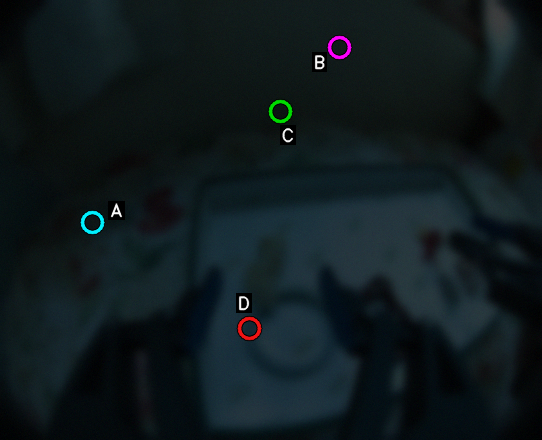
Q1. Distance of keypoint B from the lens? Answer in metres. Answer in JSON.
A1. {"value_m": 0.288}

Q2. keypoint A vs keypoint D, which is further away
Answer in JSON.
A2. {"value": "keypoint A"}

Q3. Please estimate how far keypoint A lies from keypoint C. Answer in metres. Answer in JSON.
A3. {"value_m": 0.399}

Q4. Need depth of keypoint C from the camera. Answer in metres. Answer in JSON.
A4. {"value_m": 0.389}

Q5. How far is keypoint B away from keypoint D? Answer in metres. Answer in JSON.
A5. {"value_m": 0.466}

